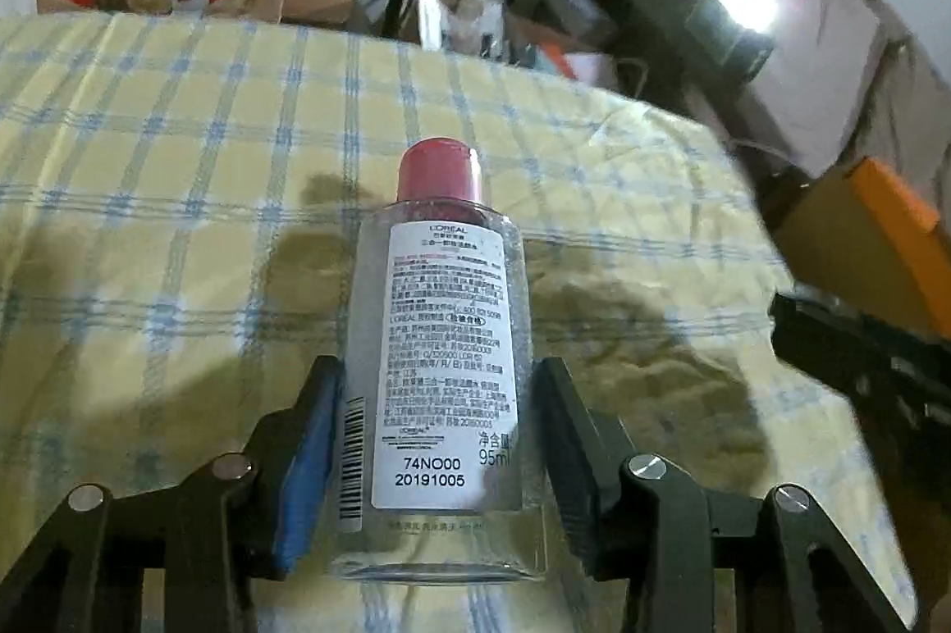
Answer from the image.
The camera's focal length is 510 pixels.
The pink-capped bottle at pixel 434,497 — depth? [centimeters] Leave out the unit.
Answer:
8.6
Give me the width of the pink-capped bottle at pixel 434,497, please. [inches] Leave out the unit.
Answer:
1.6
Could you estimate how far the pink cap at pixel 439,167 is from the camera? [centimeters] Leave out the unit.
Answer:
14.6
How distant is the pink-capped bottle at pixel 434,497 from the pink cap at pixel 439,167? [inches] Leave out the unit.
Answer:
3.6
